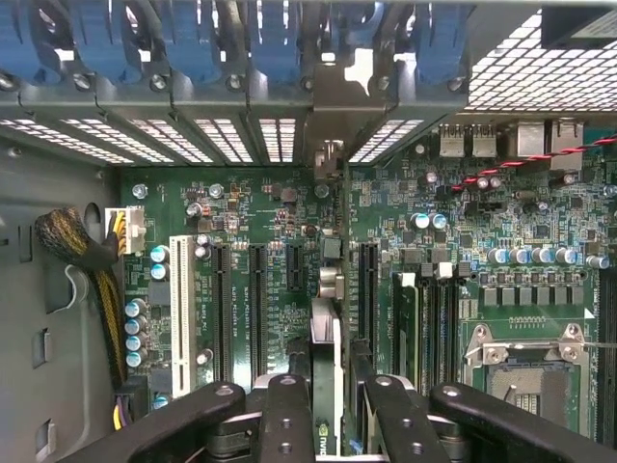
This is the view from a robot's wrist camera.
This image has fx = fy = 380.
- Which of the gpu at (328, 333) and the green motherboard at (261, 207) is the camera farther from? Answer in JSON.
- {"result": "green motherboard"}
- Let me know the depth of the point at (18, 29). Answer in centimeters. Answer in JSON.
- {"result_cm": 8.6}
- Tell me if the point at (496, 159) is nearer to the camera than 50 centimetres. Answer in JSON.
- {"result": true}
- Tell me how far into the scene the point at (606, 141) sits, measured from the camera. Answer in centimeters. Answer in JSON.
- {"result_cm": 20.5}
- Report the depth value at the point at (26, 19). Answer in centimeters. Answer in JSON.
- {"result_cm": 8.5}
